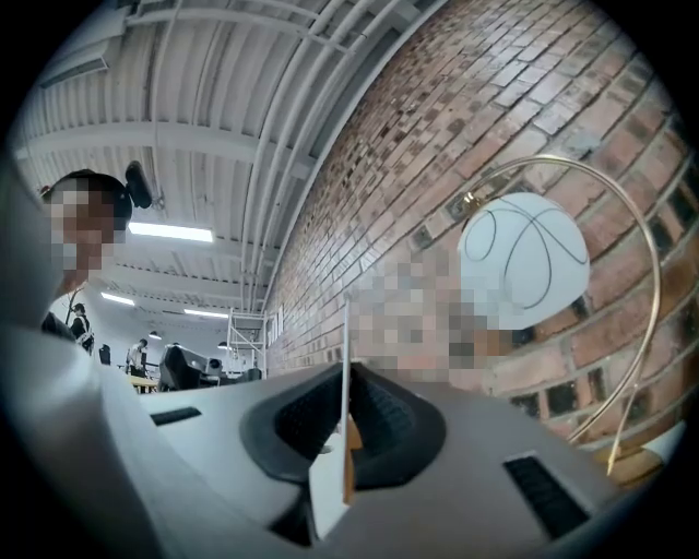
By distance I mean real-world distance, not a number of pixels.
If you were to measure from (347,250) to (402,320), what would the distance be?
35.1 cm

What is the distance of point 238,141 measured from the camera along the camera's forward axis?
1134mm

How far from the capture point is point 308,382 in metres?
0.078

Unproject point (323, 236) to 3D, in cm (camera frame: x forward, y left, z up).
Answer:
(87.1, 14.1, 21.6)

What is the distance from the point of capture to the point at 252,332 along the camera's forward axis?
300.0 cm

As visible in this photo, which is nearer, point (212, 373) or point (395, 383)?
point (395, 383)

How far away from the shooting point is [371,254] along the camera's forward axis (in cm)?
49.8

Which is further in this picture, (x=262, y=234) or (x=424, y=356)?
(x=262, y=234)

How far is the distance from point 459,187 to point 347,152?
0.747m

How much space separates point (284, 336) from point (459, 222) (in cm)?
152.7

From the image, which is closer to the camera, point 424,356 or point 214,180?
point 424,356

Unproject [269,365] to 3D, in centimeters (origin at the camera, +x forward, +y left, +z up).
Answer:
(217.1, 122.2, -135.2)

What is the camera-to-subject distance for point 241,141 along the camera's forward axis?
115.4cm

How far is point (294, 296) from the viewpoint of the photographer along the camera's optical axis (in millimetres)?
1247

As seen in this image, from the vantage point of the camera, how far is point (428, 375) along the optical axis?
0.868 feet

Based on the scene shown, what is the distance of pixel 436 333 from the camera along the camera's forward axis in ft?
0.889

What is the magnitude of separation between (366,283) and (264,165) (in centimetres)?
172.9
